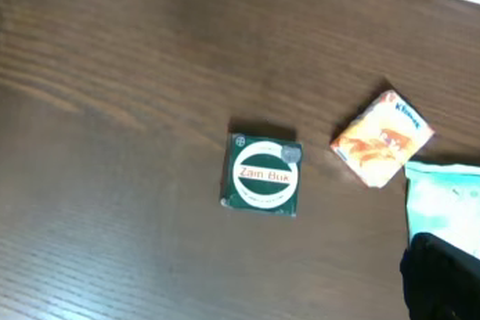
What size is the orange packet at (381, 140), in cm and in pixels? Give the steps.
Actual size ≈ 7.4 cm
Opposite edges: (353, 168), (413, 109)
Size in pixels = sqrt((413 - 353)^2 + (168 - 109)^2) = 84 px
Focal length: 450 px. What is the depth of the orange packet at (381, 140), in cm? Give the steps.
Depth = focal length * actual size / size in pixels = 450 * 7.4 / 84 = 39.6 cm
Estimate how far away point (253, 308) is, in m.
0.391
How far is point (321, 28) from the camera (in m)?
0.432
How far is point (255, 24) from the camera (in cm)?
42.9
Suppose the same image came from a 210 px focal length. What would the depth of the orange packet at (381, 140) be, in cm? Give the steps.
Depth = focal length * actual size / size in pixels = 210 * 7.4 / 84 = 18.5 cm
